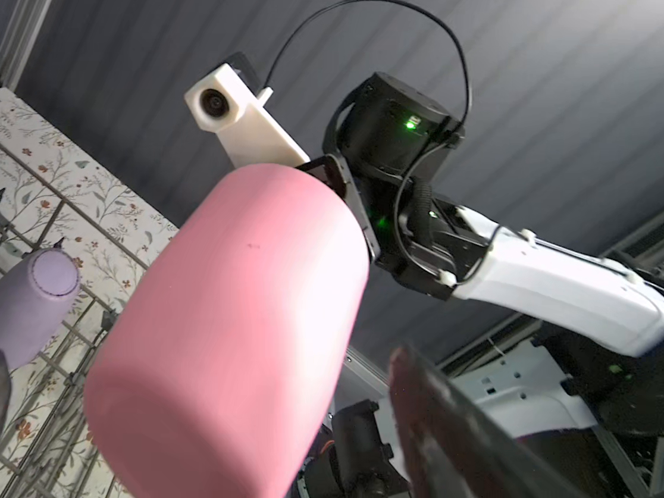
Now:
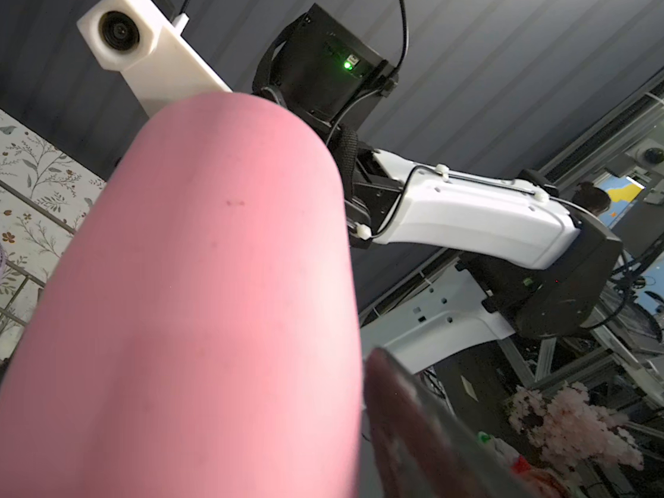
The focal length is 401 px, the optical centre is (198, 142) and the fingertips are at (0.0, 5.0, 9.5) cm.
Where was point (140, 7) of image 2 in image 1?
[231, 87]
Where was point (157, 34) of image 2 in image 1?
[243, 107]
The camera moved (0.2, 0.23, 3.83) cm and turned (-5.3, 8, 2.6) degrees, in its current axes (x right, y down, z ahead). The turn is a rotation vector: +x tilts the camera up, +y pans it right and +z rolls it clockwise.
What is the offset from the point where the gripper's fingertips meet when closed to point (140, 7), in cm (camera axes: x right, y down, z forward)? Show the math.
Match in image 1: (231, 87)
Lens distortion: small, but non-square pixels can throw off triangulation
Depth ≈ 18.9 cm
Right of the camera ≈ -2.7 cm
Down from the camera ≈ -6.0 cm
From the fingertips = (right, down, depth) - fingertips = (-2.7, -6.0, 18.9) - (0.0, 5.0, 9.5) = (-2.7, -11.0, 9.4) cm
Would closing now pinch that exact spot? no
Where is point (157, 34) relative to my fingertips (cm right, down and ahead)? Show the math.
Match in image 1: (243, 107)
Lens distortion: small, but non-square pixels can throw off triangulation
Depth ≈ 19.4 cm
Right of the camera ≈ -2.0 cm
Down from the camera ≈ -4.9 cm
From the fingertips = (right, down, depth) - fingertips = (-2.0, -4.9, 19.4) - (0.0, 5.0, 9.5) = (-2.0, -9.9, 9.9) cm
Would closing now pinch that exact spot? no
